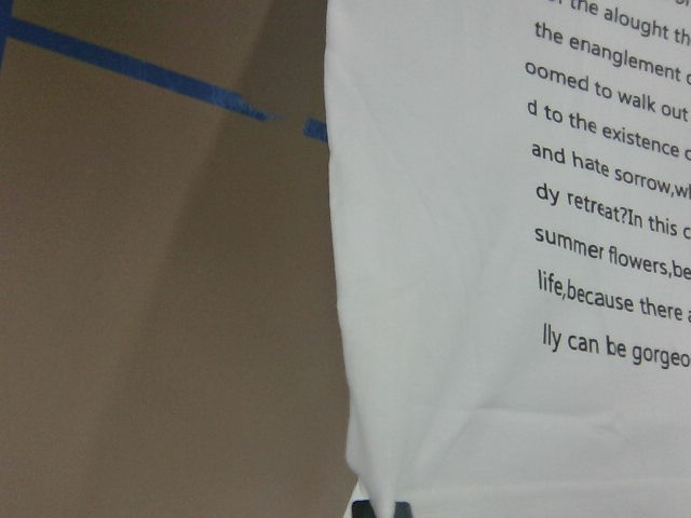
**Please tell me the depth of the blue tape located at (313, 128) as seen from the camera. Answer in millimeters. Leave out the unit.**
284

